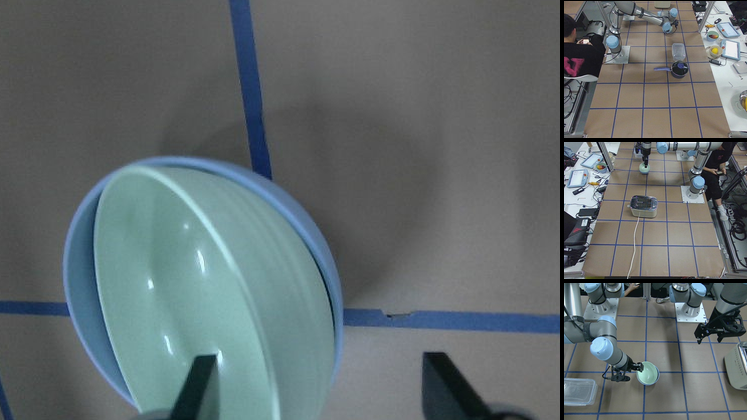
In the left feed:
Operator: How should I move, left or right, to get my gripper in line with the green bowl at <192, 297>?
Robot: Left
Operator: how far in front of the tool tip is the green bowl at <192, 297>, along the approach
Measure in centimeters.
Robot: 8.5 cm
